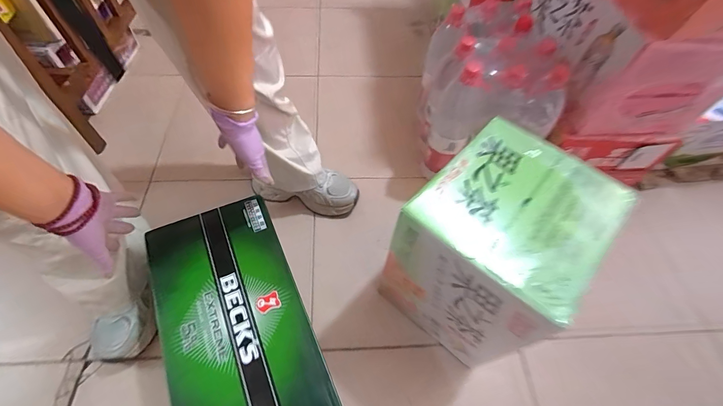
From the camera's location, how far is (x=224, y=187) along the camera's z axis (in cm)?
82.5

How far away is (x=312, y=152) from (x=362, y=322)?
390mm

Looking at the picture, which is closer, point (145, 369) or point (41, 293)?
point (145, 369)

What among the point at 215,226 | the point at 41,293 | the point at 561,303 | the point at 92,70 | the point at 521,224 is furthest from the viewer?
the point at 92,70

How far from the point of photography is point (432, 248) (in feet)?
1.46

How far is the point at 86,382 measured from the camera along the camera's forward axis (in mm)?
603

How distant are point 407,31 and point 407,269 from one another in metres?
1.14

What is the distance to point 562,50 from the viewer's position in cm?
76.0

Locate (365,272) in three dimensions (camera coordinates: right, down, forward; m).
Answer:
(0.010, 0.163, 0.791)

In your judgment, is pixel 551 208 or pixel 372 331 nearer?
pixel 551 208

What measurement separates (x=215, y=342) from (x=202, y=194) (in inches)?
17.42

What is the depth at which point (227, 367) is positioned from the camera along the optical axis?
0.47 metres

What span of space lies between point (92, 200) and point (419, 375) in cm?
58.9

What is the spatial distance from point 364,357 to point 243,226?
0.34 metres

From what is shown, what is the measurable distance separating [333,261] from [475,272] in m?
0.45

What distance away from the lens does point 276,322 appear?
503mm

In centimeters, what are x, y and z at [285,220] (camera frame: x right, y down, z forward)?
(-18.2, 4.2, 80.7)

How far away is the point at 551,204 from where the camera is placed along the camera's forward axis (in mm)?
454

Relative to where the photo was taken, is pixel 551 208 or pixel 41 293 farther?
pixel 41 293

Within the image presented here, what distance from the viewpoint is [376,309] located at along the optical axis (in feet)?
2.48

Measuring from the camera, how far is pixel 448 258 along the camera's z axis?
1.419 ft

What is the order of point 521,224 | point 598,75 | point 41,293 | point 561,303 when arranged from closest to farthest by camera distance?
point 561,303, point 521,224, point 598,75, point 41,293

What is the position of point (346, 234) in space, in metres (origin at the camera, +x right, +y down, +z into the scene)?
(-0.036, 0.075, 0.819)
